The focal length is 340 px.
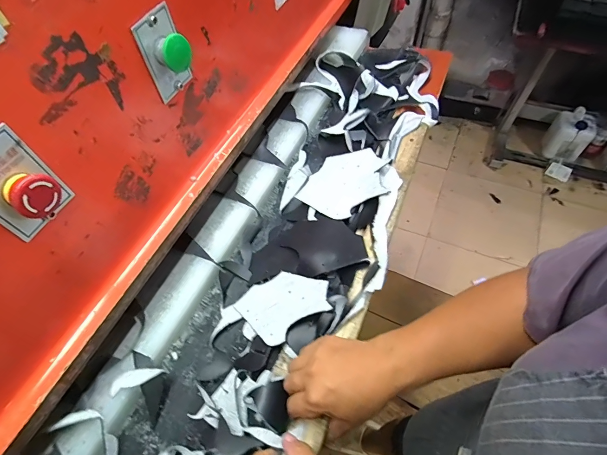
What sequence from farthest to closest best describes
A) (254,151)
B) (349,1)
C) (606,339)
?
(349,1), (254,151), (606,339)

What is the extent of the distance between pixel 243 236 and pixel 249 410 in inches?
10.02

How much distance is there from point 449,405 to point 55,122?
634 millimetres

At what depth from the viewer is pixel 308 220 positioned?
1.825 feet

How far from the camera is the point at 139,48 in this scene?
0.365m

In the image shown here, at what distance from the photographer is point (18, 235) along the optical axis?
30.8 centimetres

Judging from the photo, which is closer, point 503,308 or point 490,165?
point 503,308

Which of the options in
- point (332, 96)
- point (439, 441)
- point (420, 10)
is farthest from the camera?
point (420, 10)

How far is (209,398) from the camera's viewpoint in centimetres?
42.2

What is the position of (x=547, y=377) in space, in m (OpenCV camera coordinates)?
(0.158, 0.097, 0.220)

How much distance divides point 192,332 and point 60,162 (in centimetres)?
27.5

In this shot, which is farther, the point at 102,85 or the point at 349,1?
the point at 349,1

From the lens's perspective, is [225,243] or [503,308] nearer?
[503,308]

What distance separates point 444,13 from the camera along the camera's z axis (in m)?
1.823

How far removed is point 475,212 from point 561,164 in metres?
0.525

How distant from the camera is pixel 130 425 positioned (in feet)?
1.391

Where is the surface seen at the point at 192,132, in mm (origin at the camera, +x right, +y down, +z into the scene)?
(-156, -133, 483)

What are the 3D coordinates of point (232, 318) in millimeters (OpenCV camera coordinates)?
(-100, 129, 490)

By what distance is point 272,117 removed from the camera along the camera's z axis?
2.204ft

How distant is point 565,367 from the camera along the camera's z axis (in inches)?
8.36

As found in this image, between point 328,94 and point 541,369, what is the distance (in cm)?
63.3

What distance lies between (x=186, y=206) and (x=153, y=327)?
0.169 m

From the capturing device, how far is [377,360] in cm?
33.8
